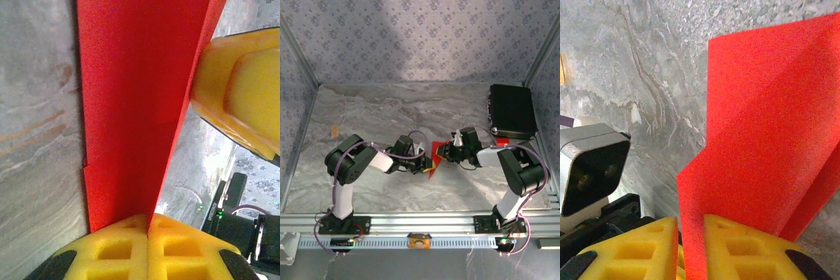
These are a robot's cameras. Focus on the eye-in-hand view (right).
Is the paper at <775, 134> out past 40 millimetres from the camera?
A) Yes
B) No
A

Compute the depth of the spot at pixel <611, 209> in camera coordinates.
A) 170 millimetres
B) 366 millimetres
A

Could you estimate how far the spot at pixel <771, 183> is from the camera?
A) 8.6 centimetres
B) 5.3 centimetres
A

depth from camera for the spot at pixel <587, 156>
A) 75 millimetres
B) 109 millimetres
B

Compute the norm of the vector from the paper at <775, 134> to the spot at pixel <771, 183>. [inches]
0.7 inches.

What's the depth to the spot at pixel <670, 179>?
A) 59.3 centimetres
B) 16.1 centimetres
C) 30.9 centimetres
B

